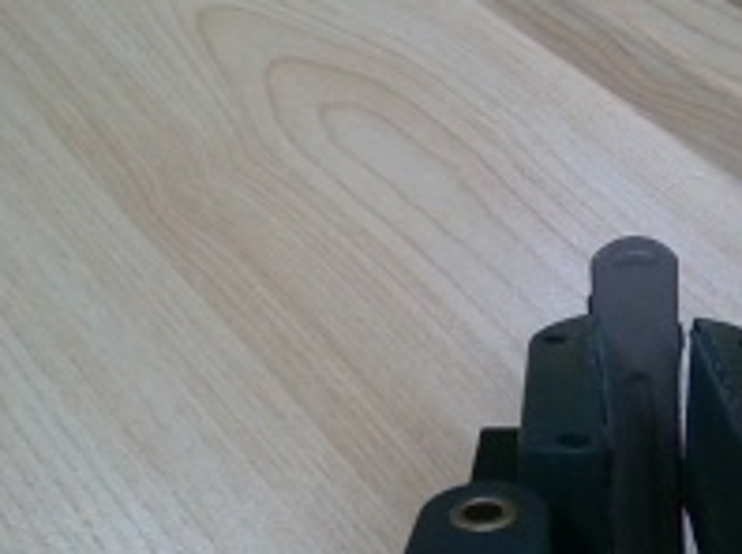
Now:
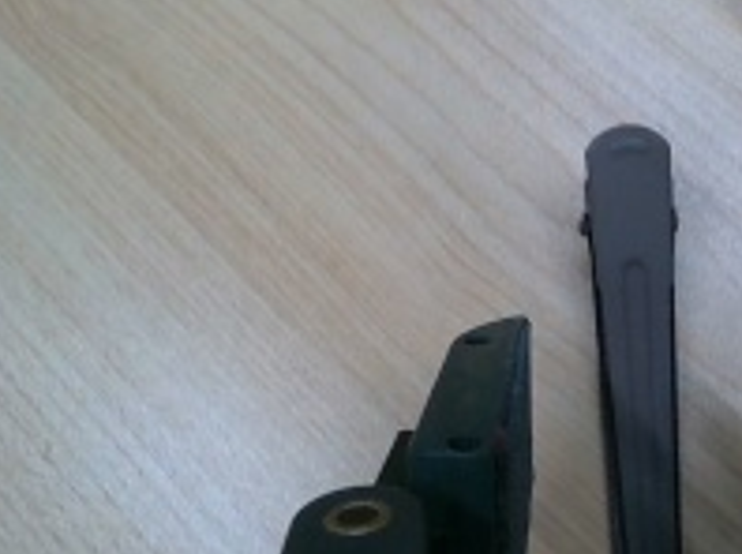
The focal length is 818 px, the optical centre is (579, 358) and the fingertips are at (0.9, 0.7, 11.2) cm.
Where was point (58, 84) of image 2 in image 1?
[173, 257]
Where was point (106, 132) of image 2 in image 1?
[212, 301]
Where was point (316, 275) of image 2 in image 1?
[401, 440]
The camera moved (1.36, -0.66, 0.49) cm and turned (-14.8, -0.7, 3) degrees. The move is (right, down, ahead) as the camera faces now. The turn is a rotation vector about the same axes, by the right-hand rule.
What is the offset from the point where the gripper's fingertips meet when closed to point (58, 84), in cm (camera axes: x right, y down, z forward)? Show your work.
In image 1: (173, 257)
Lens distortion: small
With the camera's turn undone = (173, 257) rotated by (14.8, 0.7, -3) degrees = (149, 55)
Parallax in x = 149 - 58 = 91 px
Pixels from centre = 149 - 579 = -430 px
Depth = (focal length · move right - pixels from centre · move ahead) / parallax = (818 · 1.36 - (-430) · 0.49) / 91 = (1112.48 - (-210.7)) / 91 = 1323.18 / 91 = 14.5 cm
Right of the camera ≈ -9.4 cm
Down from the camera ≈ -4.9 cm
From the fingertips = (right, down, depth) - fingertips = (-9.4, -4.9, 14.5) - (0.9, 0.7, 11.2) = (-10.3, -5.6, 3.3) cm
Is that point where the fingertips would close? no
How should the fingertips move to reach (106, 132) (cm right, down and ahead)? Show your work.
In image 1: (212, 301)
Lens distortion: small
With the camera's turn undone = (212, 301) rotated by (14.8, 0.7, -3) degrees = (198, 101)
Parallax in x = 198 - 106 = 92 px
Pixels from centre = 198 - 579 = -381 px
Depth = (focal length · move right - pixels from centre · move ahead) / parallax = (818 · 1.36 - (-381) · 0.49) / 92 = (1112.48 - (-186.69)) / 92 = 1299.17 / 92 = 14.1 cm
Right of the camera = (x - centre x) · depth / focal length = (106 - 579) · 14.1 / 818 = -8.2 cm
Down from the camera = (y - centre y) · depth / focal length = (132 - 358) · 14.1 / 818 = -3.9 cm
From the fingertips = (right, down, depth) - fingertips = (-8.2, -3.9, 14.1) - (0.9, 0.7, 11.2) = (-9.1, -4.6, 2.9) cm
Is that point where the fingertips would close? no
